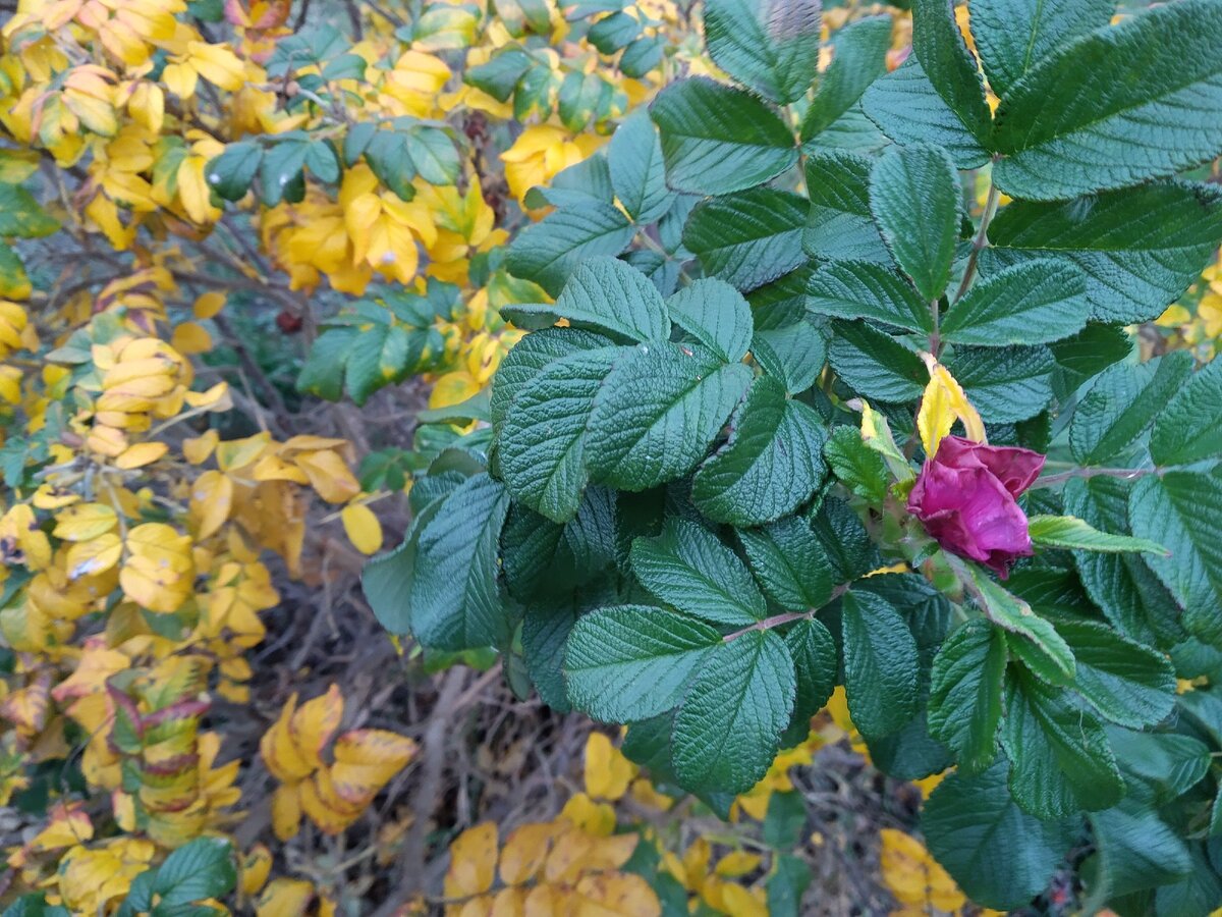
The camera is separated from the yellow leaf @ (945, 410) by 19.9 centimetres.
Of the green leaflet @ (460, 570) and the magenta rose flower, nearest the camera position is the magenta rose flower.
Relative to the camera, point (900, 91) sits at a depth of 22.5 centimetres.
